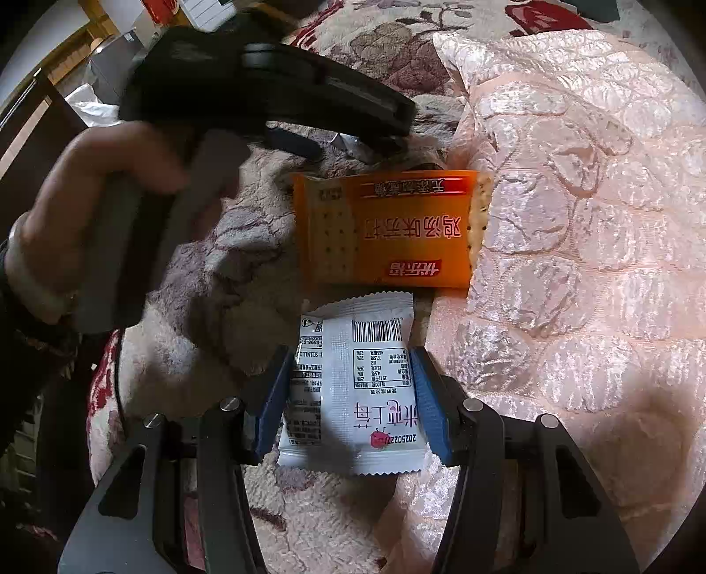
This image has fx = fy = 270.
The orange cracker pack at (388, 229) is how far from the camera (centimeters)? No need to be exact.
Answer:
13
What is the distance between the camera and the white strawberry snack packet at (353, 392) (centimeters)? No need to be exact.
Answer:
10
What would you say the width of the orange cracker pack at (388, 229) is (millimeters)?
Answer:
55
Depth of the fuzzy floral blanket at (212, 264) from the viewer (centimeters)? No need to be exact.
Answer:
19
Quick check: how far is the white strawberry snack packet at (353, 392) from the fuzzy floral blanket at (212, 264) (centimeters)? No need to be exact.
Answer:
15
